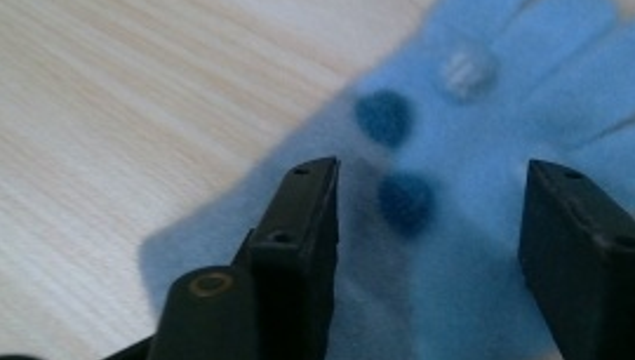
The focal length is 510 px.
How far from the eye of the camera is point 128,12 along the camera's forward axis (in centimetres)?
14.8

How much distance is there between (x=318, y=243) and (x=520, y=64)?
7.5 centimetres

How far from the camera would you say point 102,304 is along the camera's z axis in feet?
0.45

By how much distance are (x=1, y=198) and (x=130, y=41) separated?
5.4 cm

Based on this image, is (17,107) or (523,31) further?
(17,107)

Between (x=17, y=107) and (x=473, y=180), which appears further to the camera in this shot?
(x=17, y=107)

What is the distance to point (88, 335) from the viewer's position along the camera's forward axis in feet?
0.44

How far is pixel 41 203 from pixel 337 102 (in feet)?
0.27

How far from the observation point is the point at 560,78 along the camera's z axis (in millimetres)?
117

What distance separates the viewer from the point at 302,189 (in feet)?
0.29

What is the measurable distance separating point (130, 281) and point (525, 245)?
0.10m

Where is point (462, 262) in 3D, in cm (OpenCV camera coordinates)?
(3.2, 1.8, 11.1)

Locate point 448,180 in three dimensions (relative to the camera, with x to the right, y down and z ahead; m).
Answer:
(0.032, 0.000, 0.121)

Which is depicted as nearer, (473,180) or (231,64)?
(473,180)

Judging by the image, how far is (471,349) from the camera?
114 mm

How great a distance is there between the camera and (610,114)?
0.11 meters

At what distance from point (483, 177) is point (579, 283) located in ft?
0.15

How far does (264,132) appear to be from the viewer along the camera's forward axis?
13.4 centimetres

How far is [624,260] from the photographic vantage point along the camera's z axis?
0.203 feet

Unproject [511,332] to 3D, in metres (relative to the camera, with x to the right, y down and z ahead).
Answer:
(0.044, 0.035, 0.113)

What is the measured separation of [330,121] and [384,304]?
5.0 centimetres
